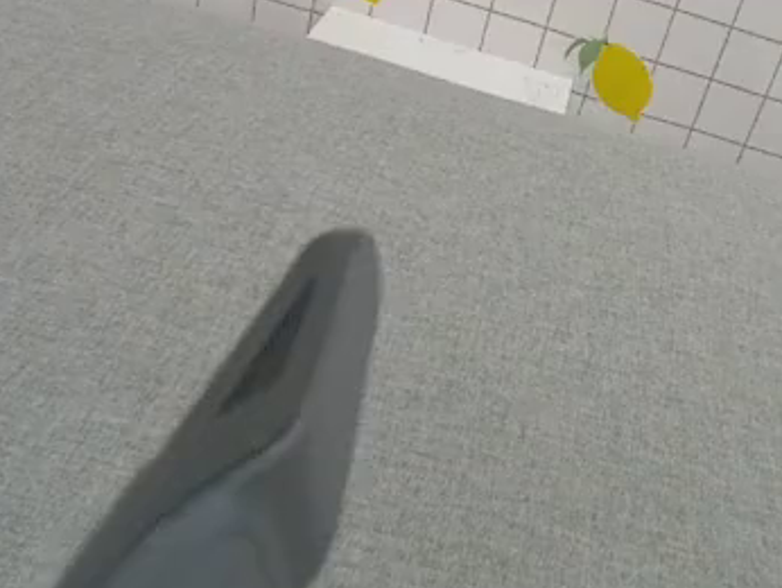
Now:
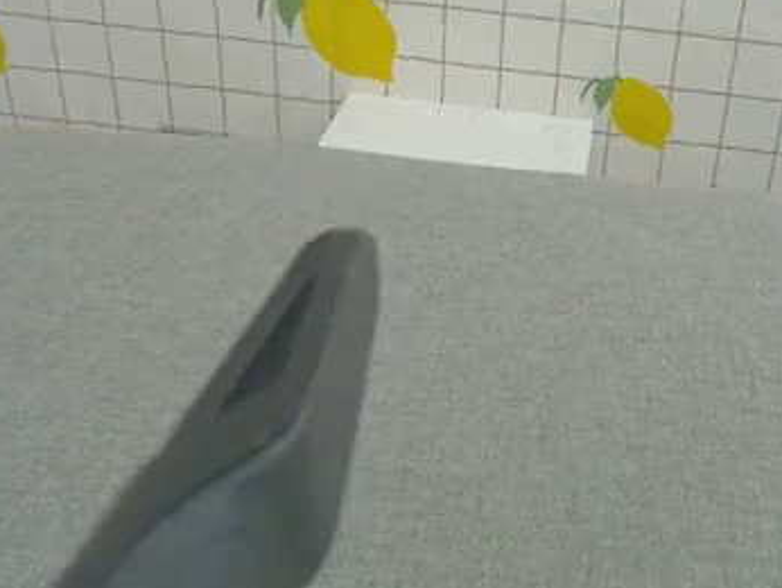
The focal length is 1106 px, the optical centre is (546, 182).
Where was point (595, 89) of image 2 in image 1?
[581, 49]
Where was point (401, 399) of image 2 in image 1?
[443, 311]
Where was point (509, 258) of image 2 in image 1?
[547, 192]
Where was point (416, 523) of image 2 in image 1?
[459, 436]
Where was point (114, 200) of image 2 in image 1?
[141, 59]
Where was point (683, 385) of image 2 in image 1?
[720, 346]
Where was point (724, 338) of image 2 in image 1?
[757, 307]
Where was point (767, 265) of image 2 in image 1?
out of view
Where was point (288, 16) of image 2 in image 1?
out of view
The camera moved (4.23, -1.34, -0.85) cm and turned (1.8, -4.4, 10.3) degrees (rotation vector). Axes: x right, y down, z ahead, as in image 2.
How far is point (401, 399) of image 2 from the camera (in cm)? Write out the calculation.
Same point in image 1: (443, 311)
Lens distortion: small
Corrected for the turn = (443, 311) rotated by (-1.8, 4.4, -10.3) degrees = (555, 354)
Shift in x = 555 - 401 = 154 px
Pixels from centre = 555 - 546 = 9 px
Depth = (focal length × move right - pixels from centre × move ahead) / shift = (1106 × 4.23 - 9 × (-0.85)) / 154 = (4678.38 - (-7.65)) / 154 = 4686.03 / 154 = 30.4 cm
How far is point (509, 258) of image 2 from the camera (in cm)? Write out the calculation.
Same point in image 1: (547, 192)
Lens distortion: small
Corrected for the turn = (547, 192) rotated by (-1.8, 4.4, -10.3) degrees = (637, 219)
Shift in x = 637 - 509 = 128 px
Pixels from centre = 637 - 546 = 91 px
Depth = (focal length × move right - pixels from centre × move ahead) / shift = (1106 × 4.23 - 91 × (-0.85)) / 128 = (4678.38 - (-77.35)) / 128 = 4755.73 / 128 = 37.2 cm
